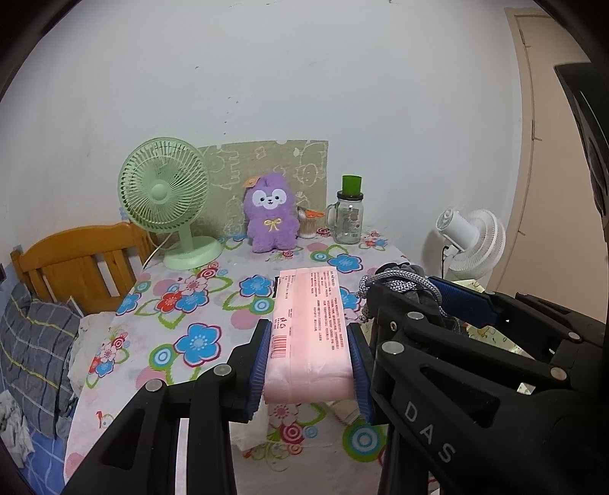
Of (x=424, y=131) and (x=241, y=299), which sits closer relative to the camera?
(x=241, y=299)

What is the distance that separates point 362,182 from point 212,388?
0.76 m

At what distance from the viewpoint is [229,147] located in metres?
0.58

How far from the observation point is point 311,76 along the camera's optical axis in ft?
1.71

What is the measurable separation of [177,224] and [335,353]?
494 millimetres

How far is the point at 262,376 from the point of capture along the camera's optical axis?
0.286 feet

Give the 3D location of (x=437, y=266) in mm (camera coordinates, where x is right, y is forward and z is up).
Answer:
(611, 983, -2)

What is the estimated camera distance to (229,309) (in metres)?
0.42

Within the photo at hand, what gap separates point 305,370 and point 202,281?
463mm

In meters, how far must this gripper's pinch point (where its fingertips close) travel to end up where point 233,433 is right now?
0.17

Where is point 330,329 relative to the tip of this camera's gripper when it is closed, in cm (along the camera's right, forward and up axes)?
(1.2, -1.9, 0.4)

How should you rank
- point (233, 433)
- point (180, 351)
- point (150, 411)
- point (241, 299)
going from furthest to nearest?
1. point (241, 299)
2. point (180, 351)
3. point (233, 433)
4. point (150, 411)

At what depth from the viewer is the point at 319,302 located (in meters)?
0.13

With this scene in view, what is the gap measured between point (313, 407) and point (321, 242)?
0.48m

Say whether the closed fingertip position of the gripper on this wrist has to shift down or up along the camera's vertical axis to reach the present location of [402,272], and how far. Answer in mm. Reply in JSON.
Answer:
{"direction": "up", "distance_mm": 31}

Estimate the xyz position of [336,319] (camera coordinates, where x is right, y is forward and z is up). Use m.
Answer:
(0.015, 0.116, -0.027)

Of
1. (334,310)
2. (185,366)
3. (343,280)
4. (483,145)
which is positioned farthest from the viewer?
(483,145)

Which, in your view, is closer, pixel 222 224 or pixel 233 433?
pixel 233 433

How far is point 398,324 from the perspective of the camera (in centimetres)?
9.1

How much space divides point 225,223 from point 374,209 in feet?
1.65

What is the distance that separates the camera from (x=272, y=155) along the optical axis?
0.63 metres

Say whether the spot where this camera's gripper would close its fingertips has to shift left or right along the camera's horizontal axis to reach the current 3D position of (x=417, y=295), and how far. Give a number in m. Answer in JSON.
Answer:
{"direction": "right", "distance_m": 0.061}

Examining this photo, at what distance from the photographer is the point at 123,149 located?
0.48 metres

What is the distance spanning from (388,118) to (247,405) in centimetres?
82.2

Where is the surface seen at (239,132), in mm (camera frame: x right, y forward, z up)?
(-192, 569, 380)

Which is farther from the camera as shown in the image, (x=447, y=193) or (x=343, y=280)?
(x=447, y=193)

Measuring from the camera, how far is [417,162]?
720mm
